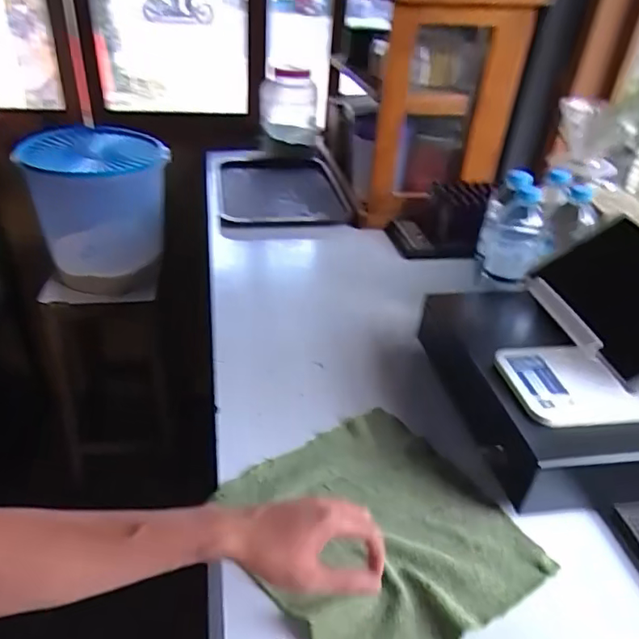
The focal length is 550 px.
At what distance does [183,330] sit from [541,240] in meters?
0.932

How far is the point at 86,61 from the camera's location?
1457 mm

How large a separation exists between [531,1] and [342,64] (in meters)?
0.529

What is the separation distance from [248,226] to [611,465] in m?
0.814

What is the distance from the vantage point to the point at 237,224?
1.153 meters

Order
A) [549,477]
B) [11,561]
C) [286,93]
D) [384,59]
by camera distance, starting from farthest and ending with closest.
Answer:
1. [286,93]
2. [384,59]
3. [549,477]
4. [11,561]

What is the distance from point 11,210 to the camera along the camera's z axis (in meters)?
1.552

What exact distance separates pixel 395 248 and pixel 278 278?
245mm

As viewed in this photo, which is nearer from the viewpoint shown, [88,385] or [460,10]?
[460,10]

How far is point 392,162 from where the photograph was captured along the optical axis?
126.2 cm

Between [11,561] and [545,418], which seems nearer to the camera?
[11,561]

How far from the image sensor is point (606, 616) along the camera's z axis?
0.513 metres

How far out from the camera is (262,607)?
1.598 feet

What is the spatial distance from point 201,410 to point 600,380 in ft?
4.154

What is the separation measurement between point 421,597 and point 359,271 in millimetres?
714

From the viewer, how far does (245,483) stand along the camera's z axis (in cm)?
60.4

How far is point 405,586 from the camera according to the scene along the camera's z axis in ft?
1.685

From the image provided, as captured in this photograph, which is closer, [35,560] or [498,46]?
[35,560]

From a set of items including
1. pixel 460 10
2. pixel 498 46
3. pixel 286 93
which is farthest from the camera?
pixel 286 93

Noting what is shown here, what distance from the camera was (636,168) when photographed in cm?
231.1

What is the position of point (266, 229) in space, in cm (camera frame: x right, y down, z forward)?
(-11.2, -19.0, 117.5)

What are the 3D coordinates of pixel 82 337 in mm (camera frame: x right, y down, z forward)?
(-683, 52, 1556)

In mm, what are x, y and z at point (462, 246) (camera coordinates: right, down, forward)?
(283, -142, 1119)
